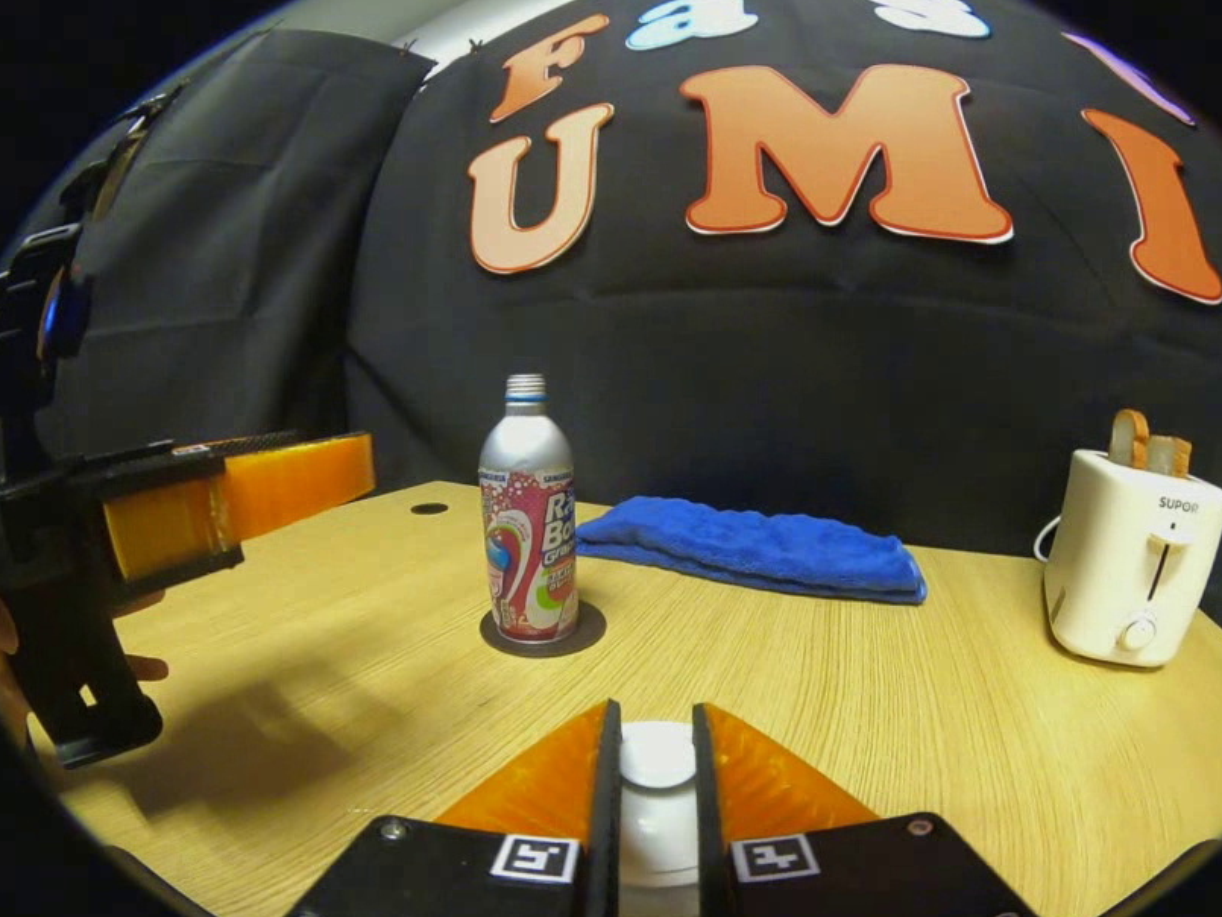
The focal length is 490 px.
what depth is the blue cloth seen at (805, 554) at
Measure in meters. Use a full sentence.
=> From the viewpoint of this photo, the blue cloth seen at (805, 554) is 0.435 meters away.
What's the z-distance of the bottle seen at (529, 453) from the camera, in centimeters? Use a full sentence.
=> The estimated depth of the bottle seen at (529, 453) from the camera is 27.0 centimeters.
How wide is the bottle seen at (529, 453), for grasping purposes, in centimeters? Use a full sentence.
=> The physical width of the bottle seen at (529, 453) comes out to 5.6 centimeters.
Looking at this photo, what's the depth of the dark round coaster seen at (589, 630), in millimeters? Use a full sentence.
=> The z-distance from the camera to the dark round coaster seen at (589, 630) is 340 millimeters.
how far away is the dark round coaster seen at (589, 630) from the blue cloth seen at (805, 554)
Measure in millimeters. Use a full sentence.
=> Going straight from the blue cloth seen at (805, 554) to the dark round coaster seen at (589, 630) covers 217 millimeters.
